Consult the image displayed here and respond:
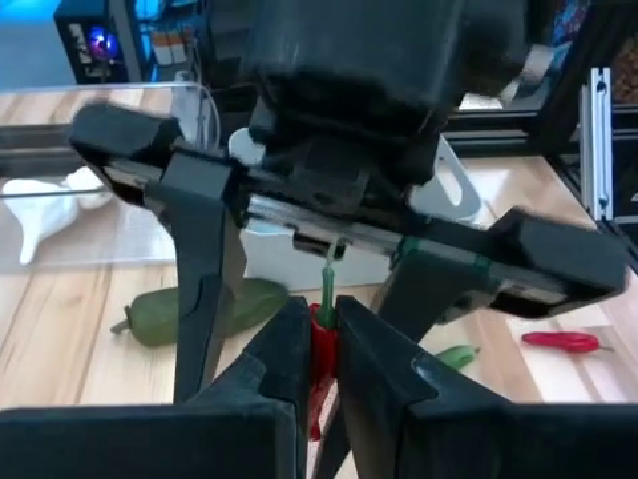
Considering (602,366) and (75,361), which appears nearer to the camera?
(75,361)

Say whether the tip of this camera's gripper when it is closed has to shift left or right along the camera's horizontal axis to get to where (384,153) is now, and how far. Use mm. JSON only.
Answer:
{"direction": "right", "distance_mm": 19}

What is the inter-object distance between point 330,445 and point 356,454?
4.7 cm

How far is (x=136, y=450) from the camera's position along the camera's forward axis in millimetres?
34

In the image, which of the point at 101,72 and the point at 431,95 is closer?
the point at 431,95

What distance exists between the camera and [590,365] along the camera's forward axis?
0.343 meters

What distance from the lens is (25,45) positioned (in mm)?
2439

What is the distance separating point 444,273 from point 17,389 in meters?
0.319

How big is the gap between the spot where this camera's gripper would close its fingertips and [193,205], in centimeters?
5.4

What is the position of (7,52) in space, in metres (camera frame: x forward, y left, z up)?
(2.378, 1.838, 1.105)

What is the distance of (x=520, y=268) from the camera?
0.135 m

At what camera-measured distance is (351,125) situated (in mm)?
125

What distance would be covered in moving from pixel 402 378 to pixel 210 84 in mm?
387

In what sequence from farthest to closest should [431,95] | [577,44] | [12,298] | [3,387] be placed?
[577,44] > [12,298] > [3,387] > [431,95]

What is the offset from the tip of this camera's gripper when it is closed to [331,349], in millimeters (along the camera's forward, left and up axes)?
(-15, -2, -4)

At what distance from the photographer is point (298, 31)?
0.097 m

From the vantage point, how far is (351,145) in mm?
135

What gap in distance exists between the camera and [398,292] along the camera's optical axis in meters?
0.131

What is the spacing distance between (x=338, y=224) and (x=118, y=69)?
75.41 inches

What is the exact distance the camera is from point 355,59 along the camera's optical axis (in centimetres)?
9.6

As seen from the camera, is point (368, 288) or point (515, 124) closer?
point (368, 288)

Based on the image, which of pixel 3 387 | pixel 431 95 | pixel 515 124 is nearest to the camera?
pixel 431 95

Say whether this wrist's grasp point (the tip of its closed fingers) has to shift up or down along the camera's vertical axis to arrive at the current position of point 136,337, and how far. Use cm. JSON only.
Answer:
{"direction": "down", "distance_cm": 5.3}

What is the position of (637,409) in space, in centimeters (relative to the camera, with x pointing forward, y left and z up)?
(3.8, -2.6, -1.4)

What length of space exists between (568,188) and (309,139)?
449 millimetres

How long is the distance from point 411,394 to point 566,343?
339 millimetres

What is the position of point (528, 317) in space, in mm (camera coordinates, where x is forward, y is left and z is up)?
(175, -82, -31)
